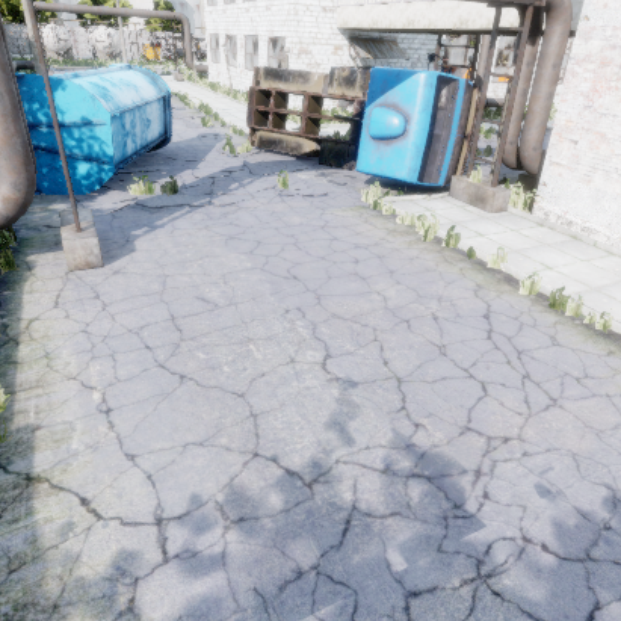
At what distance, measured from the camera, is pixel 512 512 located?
4.52 metres

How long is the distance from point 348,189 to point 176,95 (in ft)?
80.5

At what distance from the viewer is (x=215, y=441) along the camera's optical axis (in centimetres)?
529

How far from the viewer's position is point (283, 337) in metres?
7.12

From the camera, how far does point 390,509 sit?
14.9 ft

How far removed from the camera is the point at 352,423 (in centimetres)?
555

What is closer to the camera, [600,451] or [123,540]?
[123,540]

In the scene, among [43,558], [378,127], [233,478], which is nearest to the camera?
[43,558]

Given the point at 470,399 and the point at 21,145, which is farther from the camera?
the point at 21,145

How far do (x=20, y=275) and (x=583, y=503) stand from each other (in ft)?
29.8

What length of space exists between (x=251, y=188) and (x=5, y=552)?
11293mm

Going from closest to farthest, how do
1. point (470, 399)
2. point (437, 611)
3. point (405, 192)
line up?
1. point (437, 611)
2. point (470, 399)
3. point (405, 192)

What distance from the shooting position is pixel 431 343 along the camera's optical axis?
7055mm

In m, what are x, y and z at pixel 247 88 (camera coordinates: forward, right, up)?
(34.24, -4.38, 15.70)

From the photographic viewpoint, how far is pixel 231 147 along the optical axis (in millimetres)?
17705

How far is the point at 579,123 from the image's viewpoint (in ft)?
35.1

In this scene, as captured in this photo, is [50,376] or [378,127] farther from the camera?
[378,127]

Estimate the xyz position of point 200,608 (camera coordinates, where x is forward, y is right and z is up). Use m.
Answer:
(3.77, -0.83, -2.27)

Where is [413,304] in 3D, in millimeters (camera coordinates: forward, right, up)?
(8103, 1761, 107)

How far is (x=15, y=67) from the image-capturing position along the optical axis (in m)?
37.4

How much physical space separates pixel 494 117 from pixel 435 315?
26.2 metres

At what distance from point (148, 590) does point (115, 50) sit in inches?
2916

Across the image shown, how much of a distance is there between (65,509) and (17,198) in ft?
18.8
